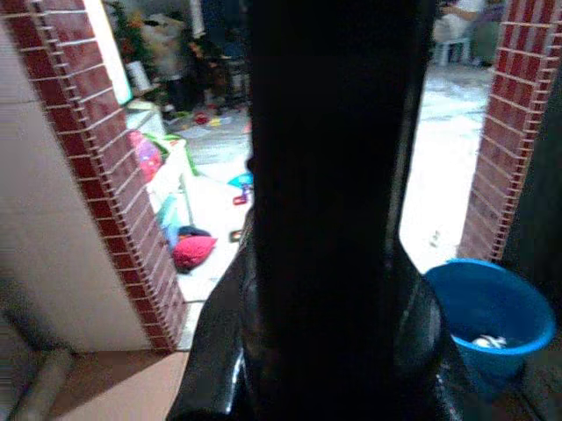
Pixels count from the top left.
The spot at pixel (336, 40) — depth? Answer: around 4.9 cm
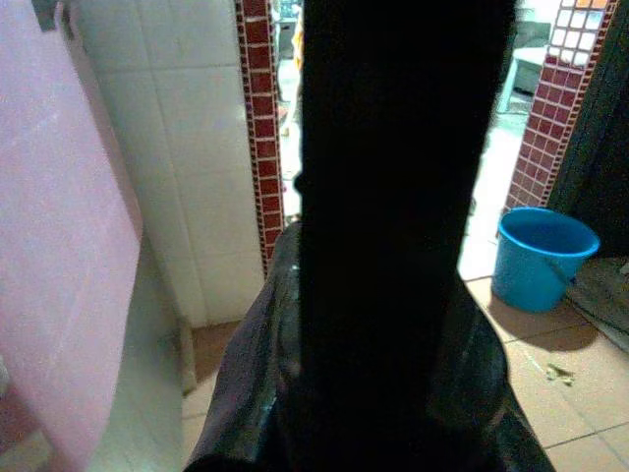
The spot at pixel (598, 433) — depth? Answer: around 92.2 cm
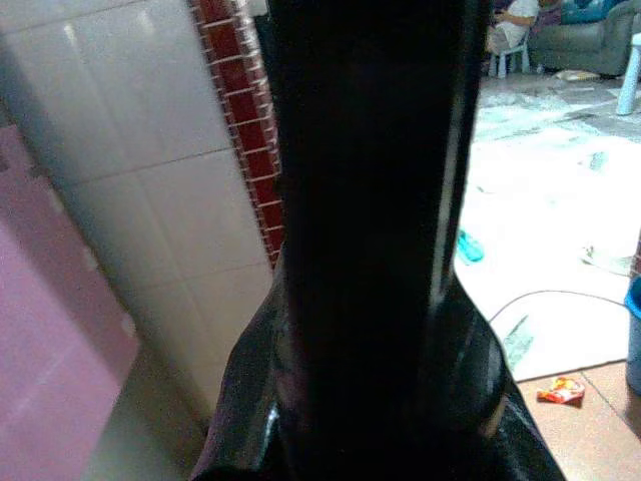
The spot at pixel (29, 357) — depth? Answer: around 49.6 cm
